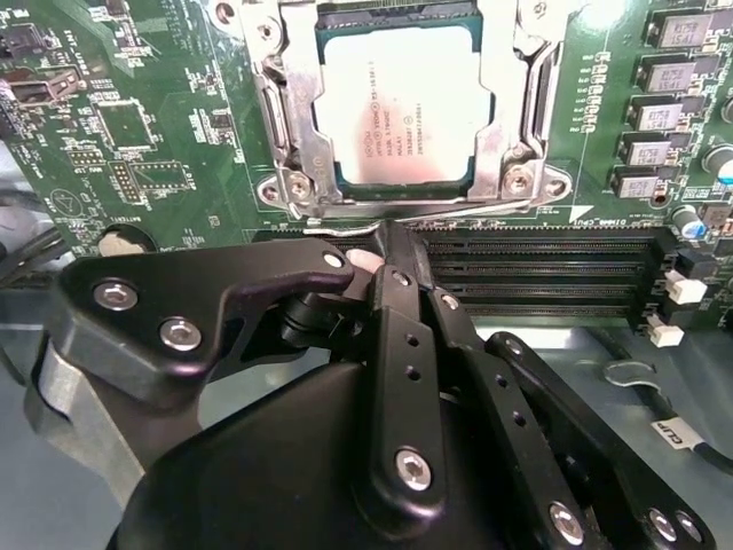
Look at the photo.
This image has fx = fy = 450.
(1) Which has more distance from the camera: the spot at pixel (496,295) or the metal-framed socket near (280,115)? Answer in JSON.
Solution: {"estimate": "spot at pixel (496,295)"}
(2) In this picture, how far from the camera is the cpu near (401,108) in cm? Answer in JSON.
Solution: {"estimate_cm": 12.8}
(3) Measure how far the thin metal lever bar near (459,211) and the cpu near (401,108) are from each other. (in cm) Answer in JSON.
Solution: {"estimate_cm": 4.2}
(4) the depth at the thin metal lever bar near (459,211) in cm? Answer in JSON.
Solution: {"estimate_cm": 15.3}
